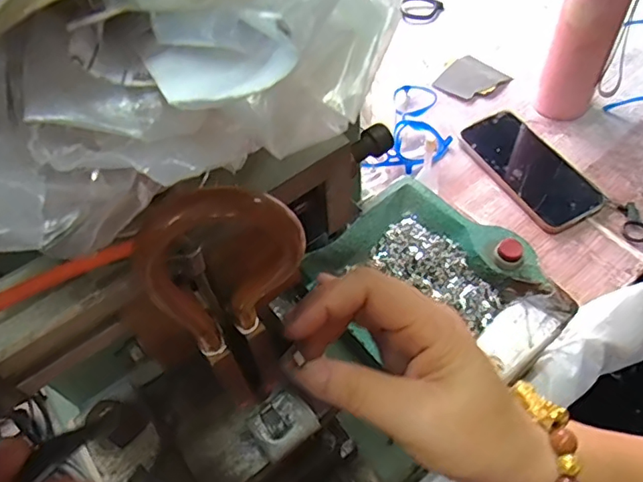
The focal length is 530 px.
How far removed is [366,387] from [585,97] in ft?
1.648

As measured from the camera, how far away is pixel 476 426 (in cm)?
23.1

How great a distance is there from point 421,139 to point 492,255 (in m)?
0.211

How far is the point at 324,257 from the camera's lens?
0.452 meters

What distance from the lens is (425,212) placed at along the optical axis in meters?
0.473

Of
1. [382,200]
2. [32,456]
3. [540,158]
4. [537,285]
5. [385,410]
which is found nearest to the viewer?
[32,456]

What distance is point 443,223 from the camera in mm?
462

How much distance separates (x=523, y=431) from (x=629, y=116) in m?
0.520

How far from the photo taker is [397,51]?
77.4 centimetres

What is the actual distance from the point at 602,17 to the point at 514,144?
0.149 m

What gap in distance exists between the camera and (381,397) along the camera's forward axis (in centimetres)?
23.3

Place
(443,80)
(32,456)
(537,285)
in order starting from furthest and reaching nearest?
(443,80), (537,285), (32,456)

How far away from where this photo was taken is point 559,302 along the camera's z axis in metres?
0.406

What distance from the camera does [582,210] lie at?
0.534 metres

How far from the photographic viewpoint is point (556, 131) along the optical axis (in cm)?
60.7

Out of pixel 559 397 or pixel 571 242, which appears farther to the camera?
pixel 571 242

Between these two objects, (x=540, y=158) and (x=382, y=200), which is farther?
(x=540, y=158)

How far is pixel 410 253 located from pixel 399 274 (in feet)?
0.068

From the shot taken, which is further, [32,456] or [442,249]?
[442,249]

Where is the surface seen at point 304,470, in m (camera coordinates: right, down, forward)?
(-0.009, 0.130, 0.306)

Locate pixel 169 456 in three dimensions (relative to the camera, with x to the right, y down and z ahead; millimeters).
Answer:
(-71, 102, 255)

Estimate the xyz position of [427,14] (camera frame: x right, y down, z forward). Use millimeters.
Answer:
(158, -334, 757)

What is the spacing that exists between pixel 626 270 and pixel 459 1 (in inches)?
37.28
